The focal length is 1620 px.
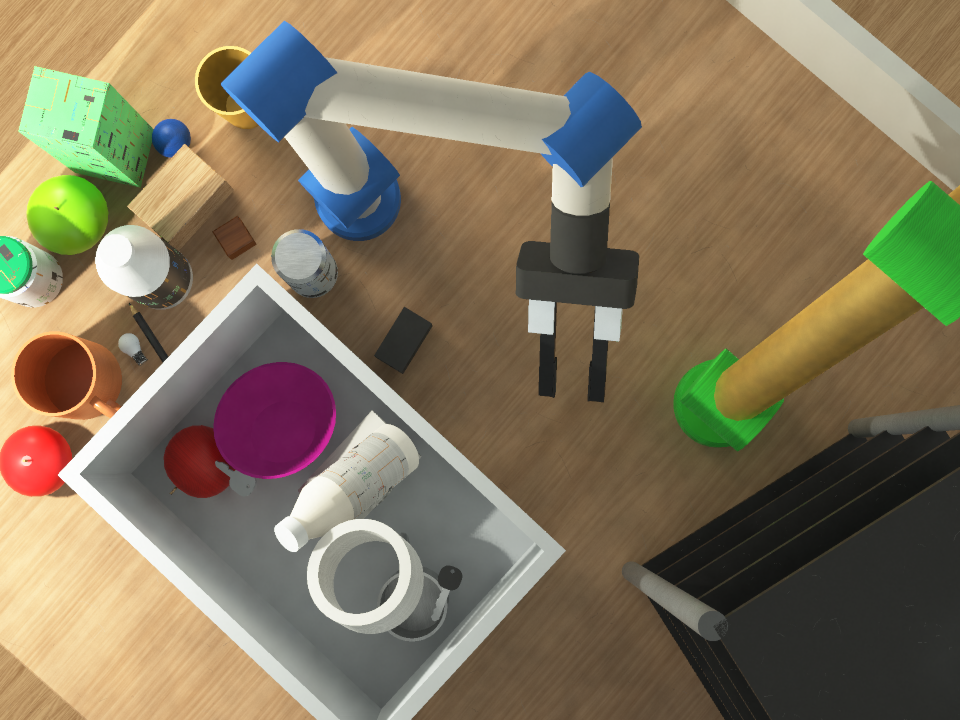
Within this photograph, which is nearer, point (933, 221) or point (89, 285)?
point (933, 221)

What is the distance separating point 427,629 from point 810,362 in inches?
20.63

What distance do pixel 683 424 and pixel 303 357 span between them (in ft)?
1.300

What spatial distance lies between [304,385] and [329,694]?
0.311 meters

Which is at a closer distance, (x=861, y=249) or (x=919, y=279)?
(x=919, y=279)

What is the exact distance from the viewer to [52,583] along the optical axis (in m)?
1.668

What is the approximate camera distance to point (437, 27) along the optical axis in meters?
1.707

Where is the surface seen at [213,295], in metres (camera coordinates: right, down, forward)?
(-0.277, -0.067, 1.688)

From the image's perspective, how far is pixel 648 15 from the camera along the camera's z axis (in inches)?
67.22

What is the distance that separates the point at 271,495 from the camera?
65.78 inches

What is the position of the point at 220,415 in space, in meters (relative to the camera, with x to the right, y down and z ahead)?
(-0.257, 0.055, 1.610)

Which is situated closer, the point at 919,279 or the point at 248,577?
the point at 919,279

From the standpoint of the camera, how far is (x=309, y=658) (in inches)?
62.14

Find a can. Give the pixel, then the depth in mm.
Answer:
[304, 263], 1555 mm

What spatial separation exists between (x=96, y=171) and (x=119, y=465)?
302 millimetres

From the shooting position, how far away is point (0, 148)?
97.70 inches

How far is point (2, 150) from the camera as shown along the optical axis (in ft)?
8.141

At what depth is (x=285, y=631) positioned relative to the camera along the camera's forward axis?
1.600m
